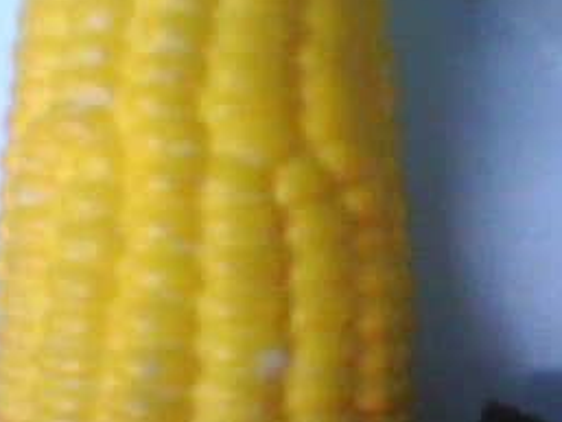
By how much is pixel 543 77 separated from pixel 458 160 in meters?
0.01

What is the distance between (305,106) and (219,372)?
2.6 centimetres

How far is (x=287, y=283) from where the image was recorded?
0.329ft

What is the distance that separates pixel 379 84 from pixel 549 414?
0.05m

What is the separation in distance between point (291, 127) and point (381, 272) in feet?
0.06

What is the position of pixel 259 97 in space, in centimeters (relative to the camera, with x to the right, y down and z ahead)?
(-0.2, -1.1, 10.2)

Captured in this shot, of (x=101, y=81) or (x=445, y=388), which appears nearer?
(x=101, y=81)

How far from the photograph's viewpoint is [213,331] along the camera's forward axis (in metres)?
0.10

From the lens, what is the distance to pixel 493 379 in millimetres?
133

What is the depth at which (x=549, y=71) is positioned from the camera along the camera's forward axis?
128 millimetres

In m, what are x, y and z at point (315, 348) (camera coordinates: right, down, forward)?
(0.003, 0.013, 0.100)

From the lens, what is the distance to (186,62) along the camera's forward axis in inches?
4.07

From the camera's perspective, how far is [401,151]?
5.42 inches

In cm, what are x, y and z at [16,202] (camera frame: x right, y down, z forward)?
(-2.7, -0.1, 10.8)

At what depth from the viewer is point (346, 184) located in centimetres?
10.3

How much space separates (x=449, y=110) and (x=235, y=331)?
0.05m

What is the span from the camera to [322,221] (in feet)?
0.33

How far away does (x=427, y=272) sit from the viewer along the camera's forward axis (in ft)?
0.45

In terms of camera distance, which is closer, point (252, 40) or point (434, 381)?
point (252, 40)

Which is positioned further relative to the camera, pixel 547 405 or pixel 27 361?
pixel 547 405
